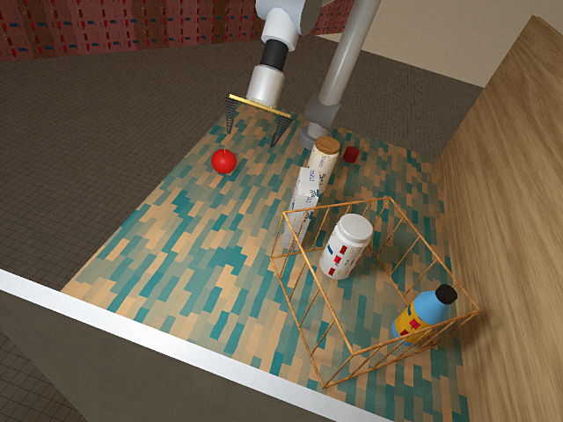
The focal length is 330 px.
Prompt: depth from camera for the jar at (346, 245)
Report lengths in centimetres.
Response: 60

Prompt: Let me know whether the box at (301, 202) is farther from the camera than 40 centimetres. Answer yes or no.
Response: yes

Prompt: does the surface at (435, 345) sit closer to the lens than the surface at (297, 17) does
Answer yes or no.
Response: no

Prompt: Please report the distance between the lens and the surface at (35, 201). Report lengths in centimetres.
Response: 179

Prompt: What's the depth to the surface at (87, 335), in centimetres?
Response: 38

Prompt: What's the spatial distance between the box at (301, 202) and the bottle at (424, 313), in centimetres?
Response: 28

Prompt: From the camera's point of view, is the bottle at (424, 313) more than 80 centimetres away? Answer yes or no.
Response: no

